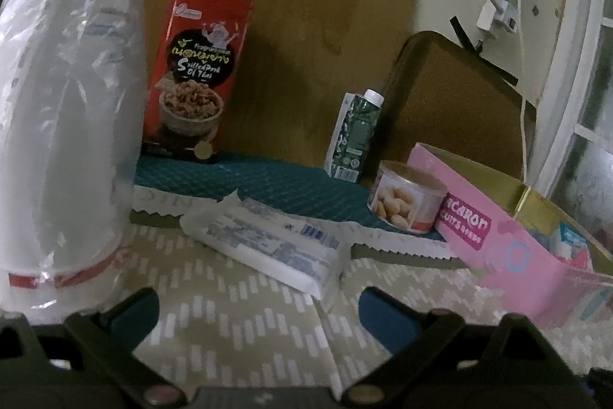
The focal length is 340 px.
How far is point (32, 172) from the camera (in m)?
0.109
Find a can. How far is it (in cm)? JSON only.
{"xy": [405, 196], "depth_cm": 32.8}
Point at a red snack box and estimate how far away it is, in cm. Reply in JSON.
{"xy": [202, 41], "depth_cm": 31.3}
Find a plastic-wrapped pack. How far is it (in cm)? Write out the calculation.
Position in the image: (289, 248)
Endpoints: (207, 206), (339, 276)
Span in the image = √((339 − 207)² + (276 − 206)²) = 149 px
Actual span ≈ 10.7 cm
Distance from the camera = focal length × actual span / span in the image = 340 × 10.7 / 149 = 24.4 cm
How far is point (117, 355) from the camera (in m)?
0.071
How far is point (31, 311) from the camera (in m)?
0.127
